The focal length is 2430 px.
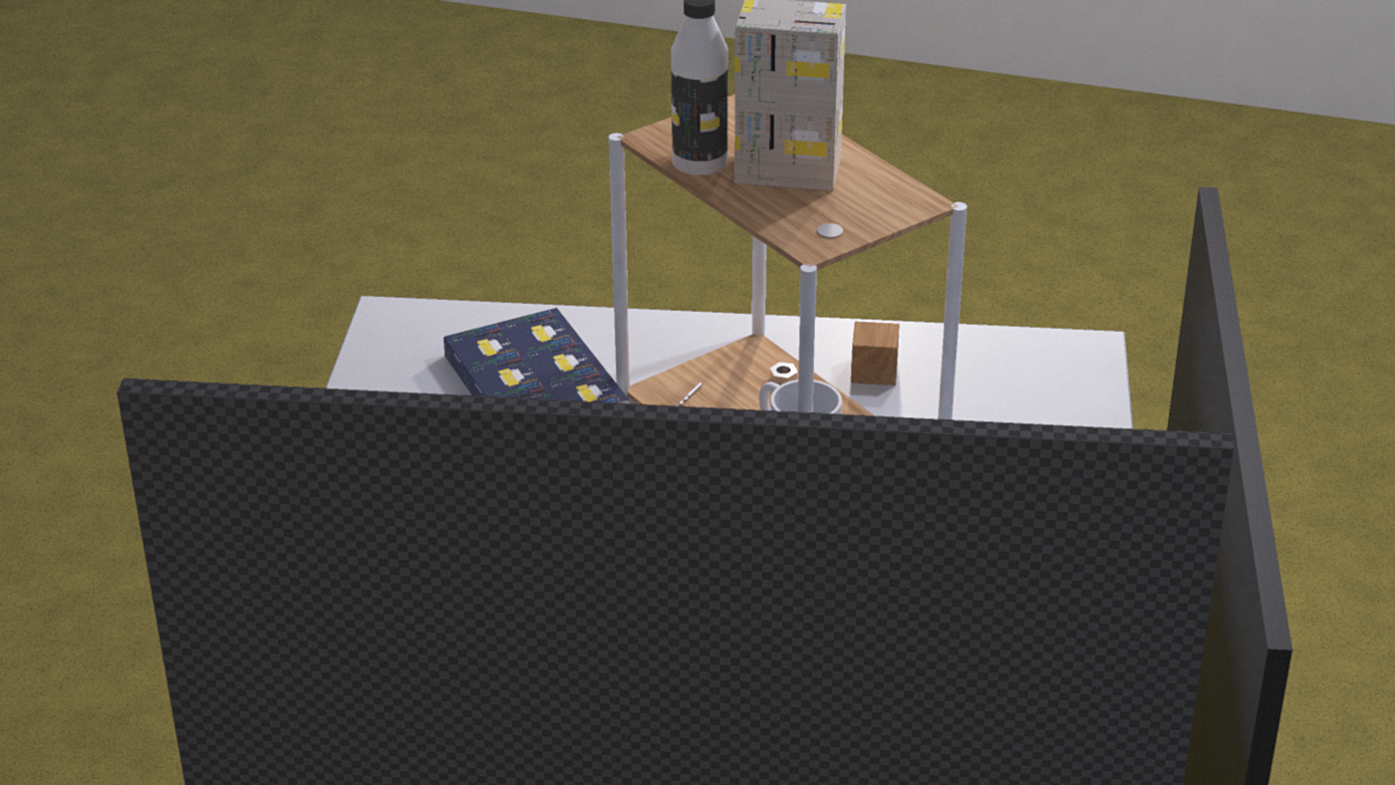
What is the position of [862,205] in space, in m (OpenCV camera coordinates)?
(0.157, -0.178, 2.306)

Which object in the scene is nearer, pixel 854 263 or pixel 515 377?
pixel 515 377

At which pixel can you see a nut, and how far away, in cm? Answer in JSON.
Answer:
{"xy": [782, 374], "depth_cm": 261.0}

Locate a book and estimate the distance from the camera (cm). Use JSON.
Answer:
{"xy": [530, 361], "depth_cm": 260.3}

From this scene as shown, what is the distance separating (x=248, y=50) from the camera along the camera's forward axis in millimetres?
5071

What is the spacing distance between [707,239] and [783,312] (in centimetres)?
27.8

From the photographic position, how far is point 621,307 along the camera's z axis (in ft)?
8.29

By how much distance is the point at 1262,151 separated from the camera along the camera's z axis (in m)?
4.70

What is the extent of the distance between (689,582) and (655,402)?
595mm

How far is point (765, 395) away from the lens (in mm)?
2496

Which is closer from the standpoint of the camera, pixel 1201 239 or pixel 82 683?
pixel 1201 239

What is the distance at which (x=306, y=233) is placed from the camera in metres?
4.47

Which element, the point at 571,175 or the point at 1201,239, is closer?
the point at 1201,239

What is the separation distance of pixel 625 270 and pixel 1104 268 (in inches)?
79.55

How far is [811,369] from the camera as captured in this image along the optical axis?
227.4 centimetres

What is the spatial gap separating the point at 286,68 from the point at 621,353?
263.8 centimetres

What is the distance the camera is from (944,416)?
2437 mm

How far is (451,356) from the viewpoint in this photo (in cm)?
263.0

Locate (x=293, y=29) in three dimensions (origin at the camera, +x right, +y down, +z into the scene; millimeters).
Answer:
(-858, -771, 5150)
